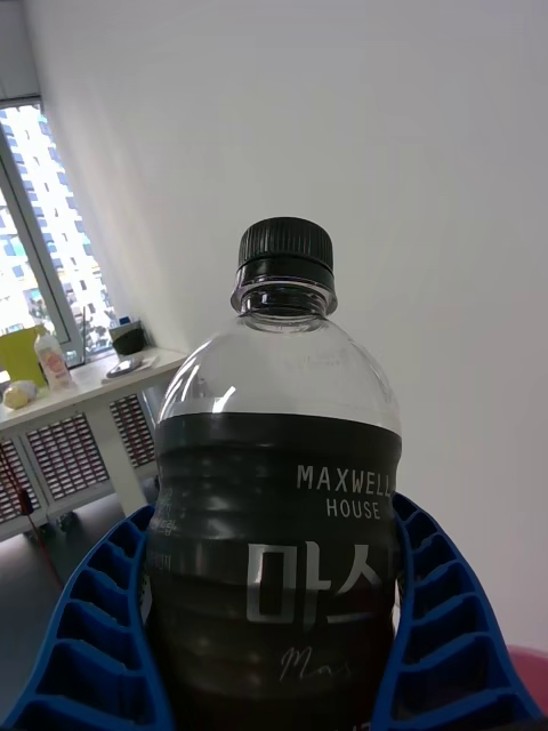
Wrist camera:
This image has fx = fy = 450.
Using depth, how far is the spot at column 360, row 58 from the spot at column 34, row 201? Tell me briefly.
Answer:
Looks like 316.7 cm.
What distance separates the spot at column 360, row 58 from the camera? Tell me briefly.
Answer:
38.0 cm.
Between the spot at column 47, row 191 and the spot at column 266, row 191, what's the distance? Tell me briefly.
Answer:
They're about 293.4 cm apart.
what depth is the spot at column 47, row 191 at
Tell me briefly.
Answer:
Maybe 296.0 cm.
